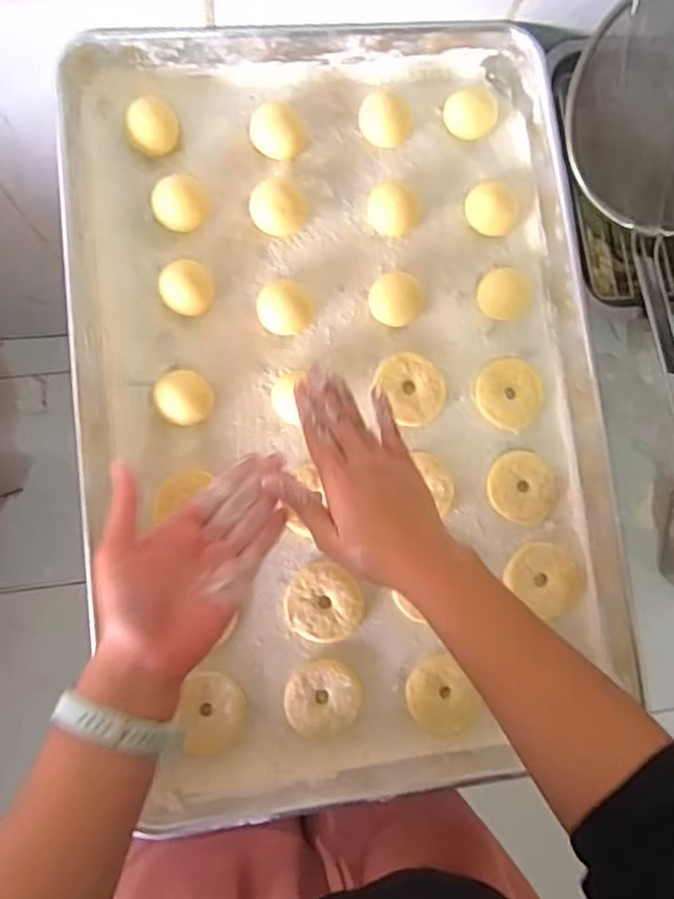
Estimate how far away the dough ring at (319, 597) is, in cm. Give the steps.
Endpoints: (324, 560), (324, 644)
Actual span ≈ 6.7 cm
Apparent span = 644 - 560 = 84 px
Focal length ≈ 630 px
Distance from the camera = focal length * actual span / apparent span = 630 * 6.7 / 84 = 50.2 cm
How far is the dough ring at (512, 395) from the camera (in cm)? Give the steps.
Endpoints: (509, 357), (509, 432)
Actual span ≈ 6.4 cm
Apparent span = 432 - 357 = 75 px
Distance from the camera = focal length * actual span / apparent span = 630 * 6.4 / 75 = 53.8 cm
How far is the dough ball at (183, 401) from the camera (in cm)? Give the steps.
Endpoints: (152, 397), (214, 397)
Actual span ≈ 4.9 cm
Apparent span = 214 - 152 = 62 px
Distance from the camera = focal length * actual span / apparent span = 630 * 4.9 / 62 = 49.8 cm
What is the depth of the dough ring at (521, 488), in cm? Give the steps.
Endpoints: (522, 449), (522, 525)
Actual span ≈ 6.4 cm
Apparent span = 525 - 449 = 76 px
Distance from the camera = focal length * actual span / apparent span = 630 * 6.4 / 76 = 53.1 cm
